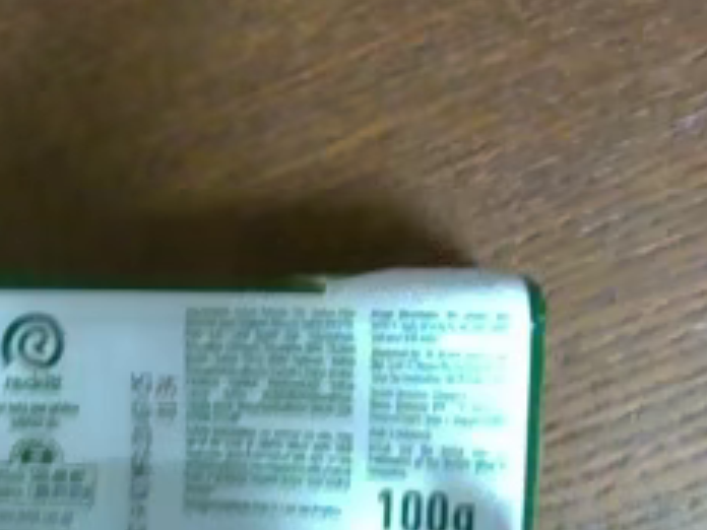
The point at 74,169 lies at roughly 5.6 inches from the camera.
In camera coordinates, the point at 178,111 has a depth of 5.6 inches.
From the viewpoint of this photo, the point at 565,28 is 5.8 inches away.
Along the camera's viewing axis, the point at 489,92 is 5.7 inches out.
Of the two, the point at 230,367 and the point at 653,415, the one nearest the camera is the point at 230,367.
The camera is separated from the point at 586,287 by 5.8 inches.
